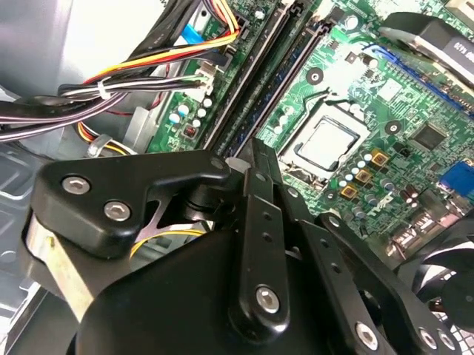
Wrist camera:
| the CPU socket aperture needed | 5.6 centimeters. |
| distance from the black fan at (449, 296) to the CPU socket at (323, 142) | 13.3 centimeters. |
